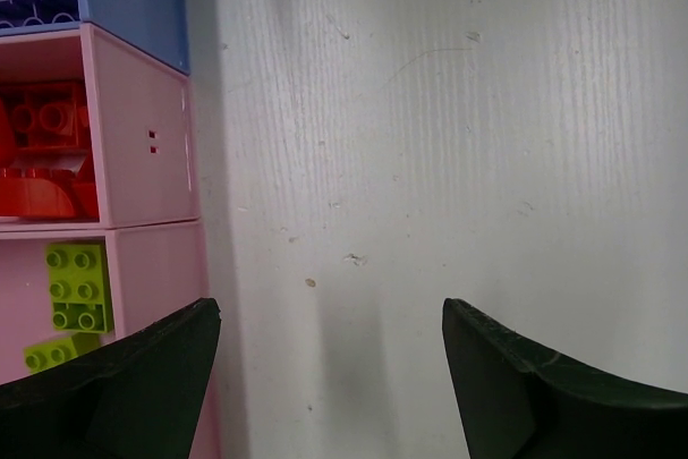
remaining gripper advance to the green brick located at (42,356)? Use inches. 1.1
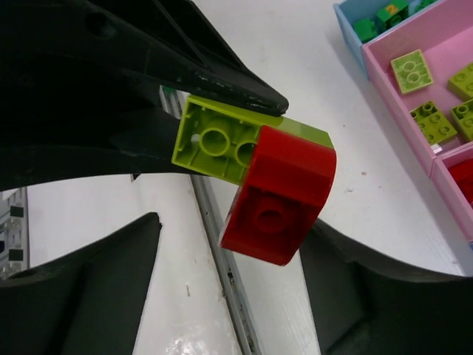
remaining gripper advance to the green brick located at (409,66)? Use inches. 9.3
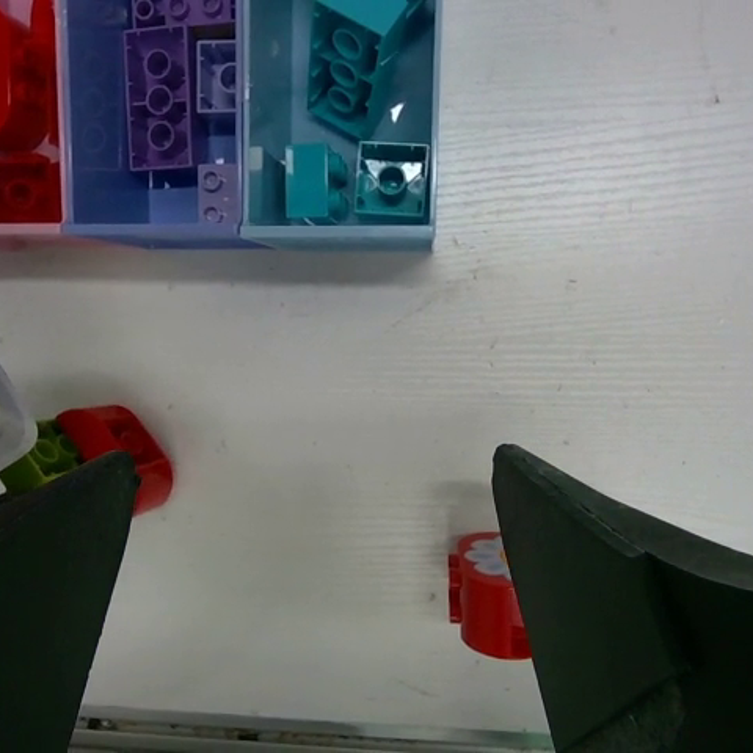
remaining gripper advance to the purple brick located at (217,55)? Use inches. 8.4
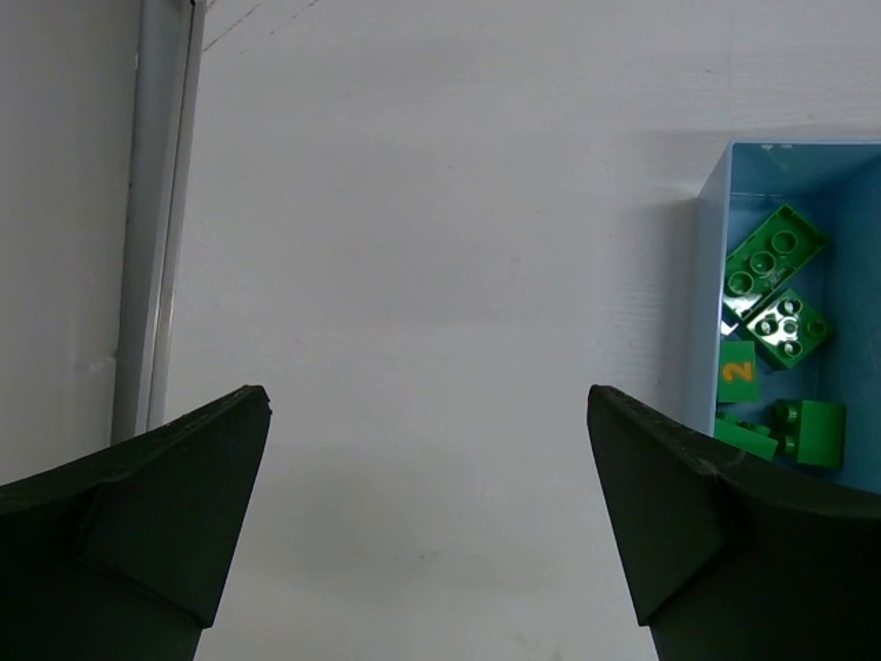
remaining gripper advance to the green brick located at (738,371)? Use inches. 3.1
